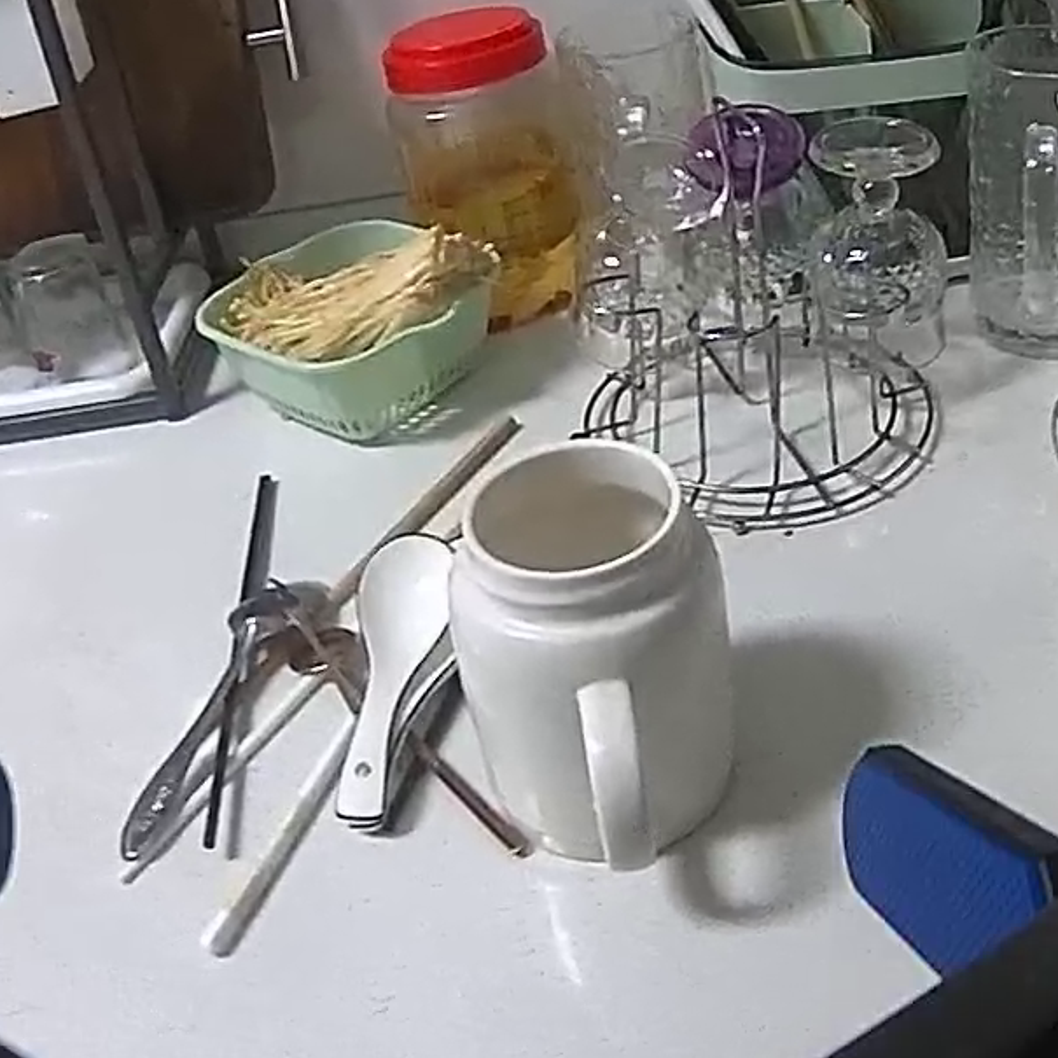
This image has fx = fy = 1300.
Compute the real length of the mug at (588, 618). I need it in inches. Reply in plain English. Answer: Around 5.2 in long.
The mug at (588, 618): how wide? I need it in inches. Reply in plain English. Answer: Maybe 3.3 in.
